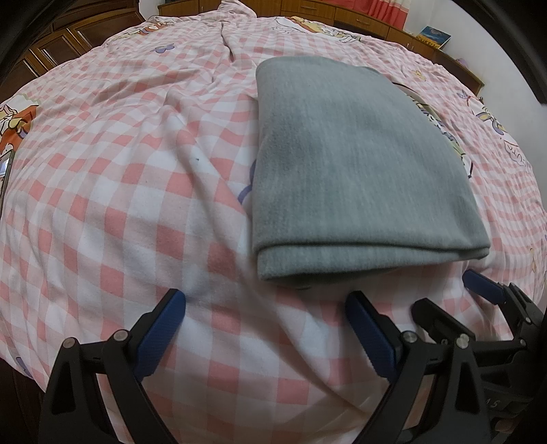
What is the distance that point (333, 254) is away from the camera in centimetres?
7.3

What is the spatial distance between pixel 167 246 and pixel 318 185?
0.256ft

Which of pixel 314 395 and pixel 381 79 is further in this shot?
pixel 381 79

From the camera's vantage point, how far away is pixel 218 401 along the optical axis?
8.0 centimetres

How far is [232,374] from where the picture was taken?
0.085 m

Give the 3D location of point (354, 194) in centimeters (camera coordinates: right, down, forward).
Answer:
(3.7, -1.6, 8.0)

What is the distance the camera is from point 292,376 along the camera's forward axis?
8.6 centimetres

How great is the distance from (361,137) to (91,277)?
17.3 centimetres

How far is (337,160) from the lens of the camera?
0.283 ft

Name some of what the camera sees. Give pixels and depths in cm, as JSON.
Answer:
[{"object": "folded pants", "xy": [356, 177], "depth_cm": 8.4}]

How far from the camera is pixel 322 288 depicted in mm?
101

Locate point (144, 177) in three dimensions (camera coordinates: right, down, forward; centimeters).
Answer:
(-7.3, -3.4, 10.9)

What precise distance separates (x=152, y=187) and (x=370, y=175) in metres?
0.116

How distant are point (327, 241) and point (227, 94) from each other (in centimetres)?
19.6

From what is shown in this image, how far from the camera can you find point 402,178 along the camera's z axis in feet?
0.294

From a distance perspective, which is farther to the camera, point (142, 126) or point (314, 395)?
point (142, 126)

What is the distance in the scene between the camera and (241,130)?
0.142 metres

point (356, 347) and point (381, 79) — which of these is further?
point (381, 79)
